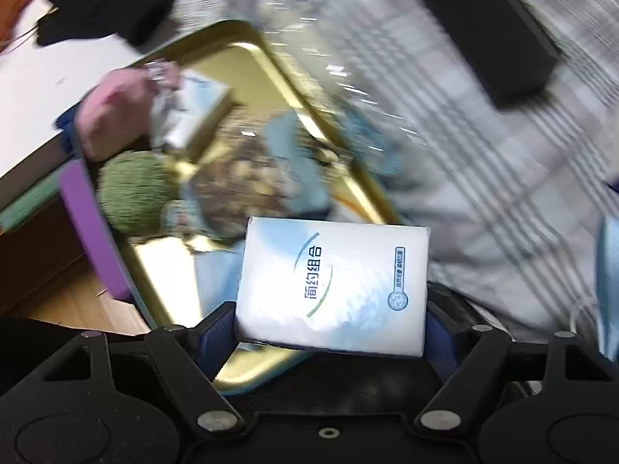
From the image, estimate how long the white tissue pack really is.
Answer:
68 mm.
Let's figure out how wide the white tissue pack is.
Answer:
46 mm.
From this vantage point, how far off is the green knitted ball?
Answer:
252 mm.
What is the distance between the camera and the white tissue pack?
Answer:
130 mm.
